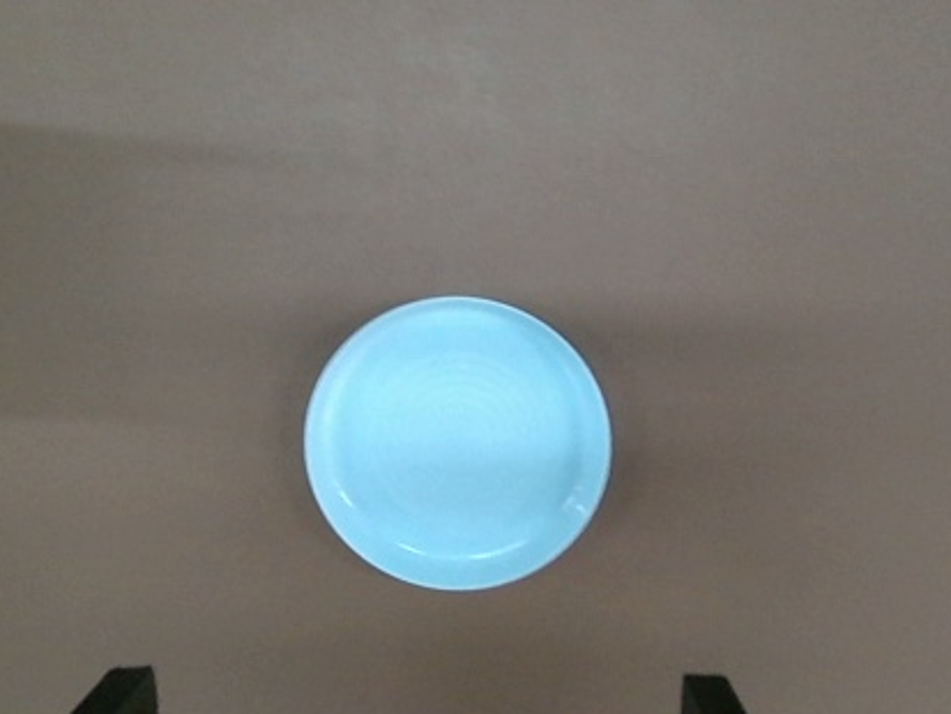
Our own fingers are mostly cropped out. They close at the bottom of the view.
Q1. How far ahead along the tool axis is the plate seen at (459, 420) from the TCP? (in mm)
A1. 392 mm along the approach axis.

